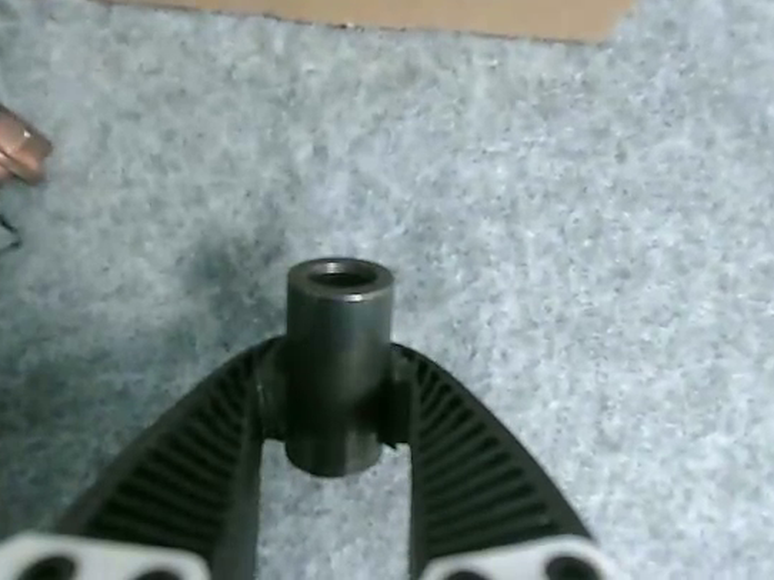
If we cropped this photo down to only its left half, would the copper bolt at column 4, row 150 still be in it?
Answer: yes
Which way should the camera pan to push the copper bolt at column 4, row 150 out of the frame as quickly as possible: right or left?
Answer: right
